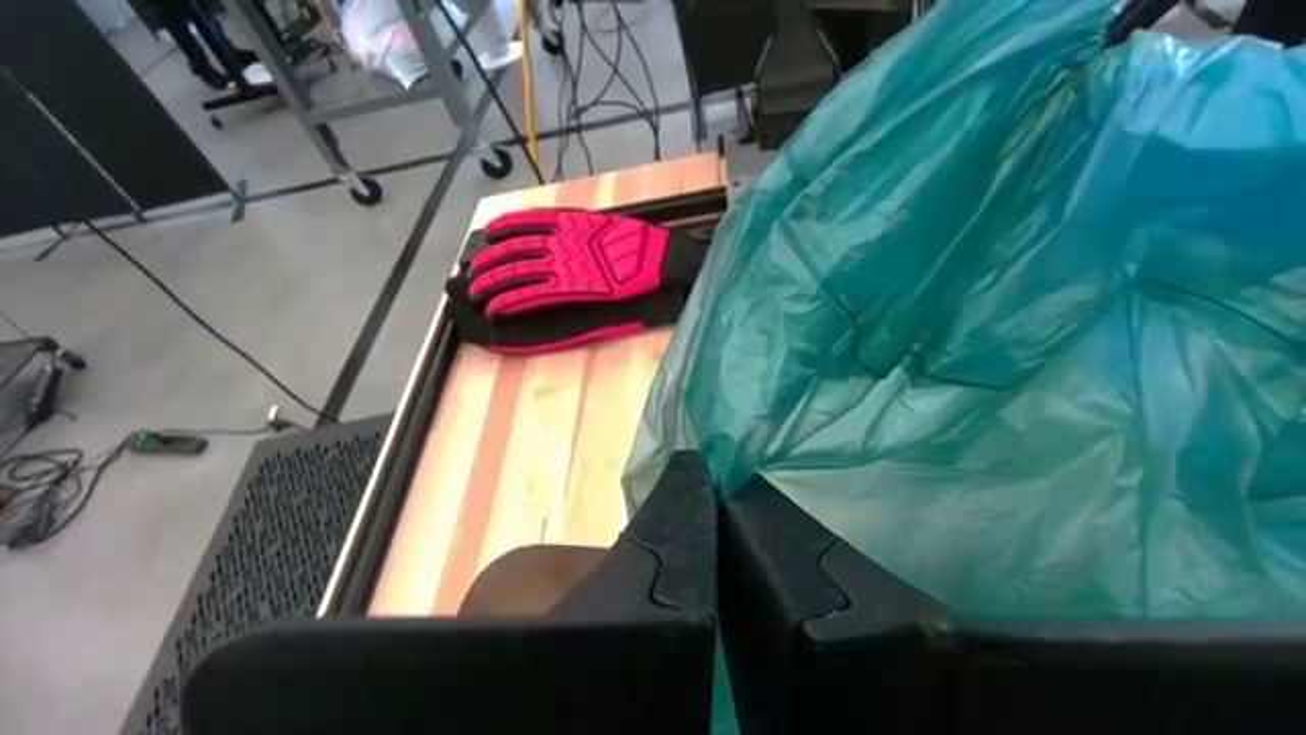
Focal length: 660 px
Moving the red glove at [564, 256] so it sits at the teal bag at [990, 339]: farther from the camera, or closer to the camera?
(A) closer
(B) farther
A
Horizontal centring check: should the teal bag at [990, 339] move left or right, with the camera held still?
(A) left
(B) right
A
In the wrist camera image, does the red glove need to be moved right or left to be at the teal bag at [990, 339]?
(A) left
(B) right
B
